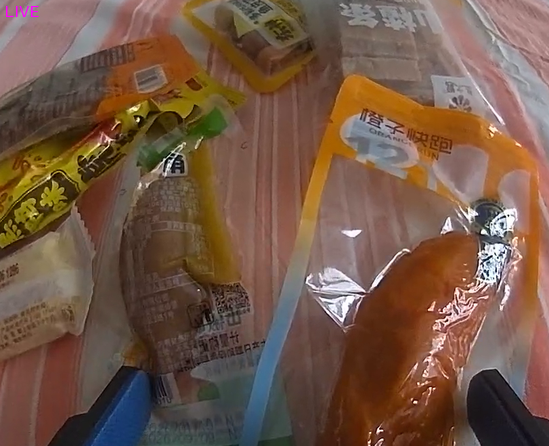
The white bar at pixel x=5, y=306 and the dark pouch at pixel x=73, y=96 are ten centimetres apart.
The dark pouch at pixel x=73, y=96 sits seventeen centimetres from the camera.
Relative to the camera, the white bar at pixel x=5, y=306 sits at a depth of twelve centimetres.
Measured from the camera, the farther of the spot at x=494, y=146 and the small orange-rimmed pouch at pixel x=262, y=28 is the small orange-rimmed pouch at pixel x=262, y=28.
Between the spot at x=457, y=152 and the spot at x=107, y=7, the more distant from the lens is the spot at x=107, y=7.
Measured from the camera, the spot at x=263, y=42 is twenty centimetres away.
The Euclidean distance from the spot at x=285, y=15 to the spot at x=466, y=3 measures sixteen centimetres.
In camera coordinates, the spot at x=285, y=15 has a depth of twenty centimetres.
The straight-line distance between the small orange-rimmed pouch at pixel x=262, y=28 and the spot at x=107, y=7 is seventeen centimetres.
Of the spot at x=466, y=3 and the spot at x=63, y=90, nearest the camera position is the spot at x=63, y=90.
